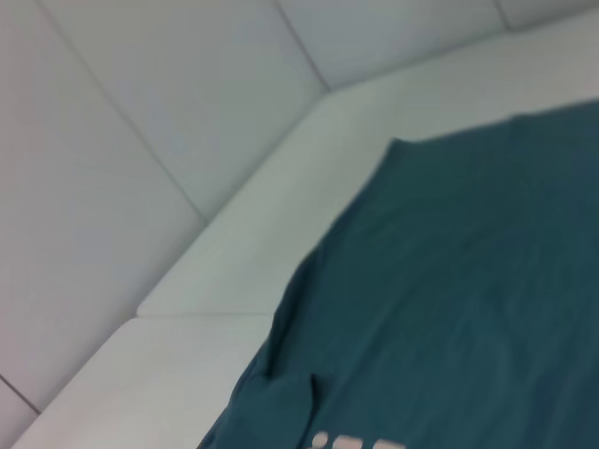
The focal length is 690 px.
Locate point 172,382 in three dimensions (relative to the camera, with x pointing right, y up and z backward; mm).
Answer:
(-145, -180, -796)

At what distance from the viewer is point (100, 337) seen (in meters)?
1.026

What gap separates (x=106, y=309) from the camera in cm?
103.5

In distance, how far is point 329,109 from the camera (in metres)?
1.265

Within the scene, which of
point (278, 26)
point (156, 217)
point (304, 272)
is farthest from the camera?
point (278, 26)

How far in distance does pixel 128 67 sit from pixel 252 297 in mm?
456

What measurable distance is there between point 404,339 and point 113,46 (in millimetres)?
701

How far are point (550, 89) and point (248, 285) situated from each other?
438 mm

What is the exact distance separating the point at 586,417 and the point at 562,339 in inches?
2.86

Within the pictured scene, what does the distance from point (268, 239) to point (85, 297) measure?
0.287 metres

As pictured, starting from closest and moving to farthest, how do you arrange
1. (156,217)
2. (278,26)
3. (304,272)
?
(304,272) → (156,217) → (278,26)

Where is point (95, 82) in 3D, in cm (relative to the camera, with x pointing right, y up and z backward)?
(-30.5, 21.3, -104.0)

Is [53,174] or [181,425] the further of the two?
[53,174]

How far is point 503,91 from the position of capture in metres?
0.902

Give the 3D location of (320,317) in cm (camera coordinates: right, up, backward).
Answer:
(2.2, -9.5, -71.4)

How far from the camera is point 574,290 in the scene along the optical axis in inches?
20.96

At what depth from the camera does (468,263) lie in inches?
25.12

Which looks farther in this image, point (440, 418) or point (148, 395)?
point (148, 395)

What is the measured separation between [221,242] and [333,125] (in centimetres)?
29.7

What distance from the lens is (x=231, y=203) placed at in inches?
45.55

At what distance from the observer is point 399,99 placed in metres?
1.096

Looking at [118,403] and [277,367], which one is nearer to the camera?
[277,367]

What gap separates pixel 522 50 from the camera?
970 millimetres
